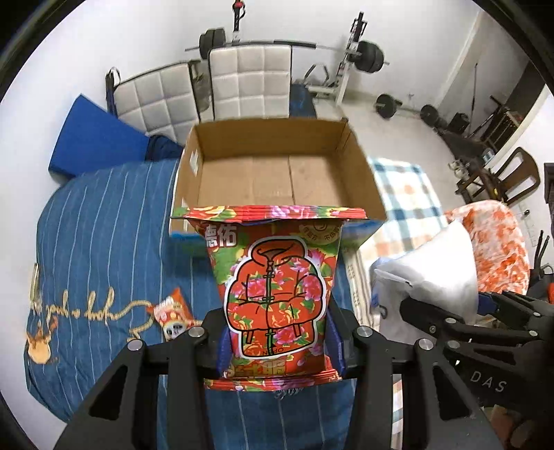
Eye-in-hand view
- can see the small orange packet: Yes.
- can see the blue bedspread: Yes.
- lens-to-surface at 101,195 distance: 39.2cm.
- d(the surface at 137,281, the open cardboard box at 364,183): 47.7cm.
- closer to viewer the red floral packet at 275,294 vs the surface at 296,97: The red floral packet at 275,294.
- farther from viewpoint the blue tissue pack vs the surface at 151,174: Not found.
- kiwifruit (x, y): Not visible.
